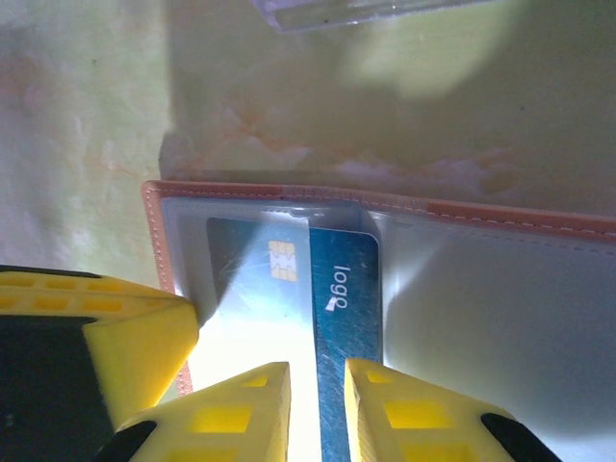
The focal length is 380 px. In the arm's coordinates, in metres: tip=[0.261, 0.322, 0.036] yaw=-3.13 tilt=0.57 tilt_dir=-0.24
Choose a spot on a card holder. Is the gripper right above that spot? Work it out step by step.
Card holder: pixel (499, 294)
Spot straight below the gripper: (342, 350)
Error right in the image ≈ 0.036 m
Error up in the image ≈ 0.023 m
Image right, in the arm's axes = (cos(yaw), sin(yaw)) = (cos(-3.13), sin(-3.13)) = (-1.000, -0.012)
Image up, in the arm's axes = (-sin(yaw), cos(yaw)) = (0.012, -1.000)
Move = error right × image right + error up × image up = 0.036 × (-1.000, -0.012) + 0.023 × (0.012, -1.000) = (-0.036, -0.023) m
Goal = tip + move = (0.261, 0.322) + (-0.036, -0.023) = (0.225, 0.299) m
Distance to move = √((-0.036)² + (-0.023)²) = 0.043 m
Lined up (within 0.02 m)? 0.043 ≥ 0.02, so no
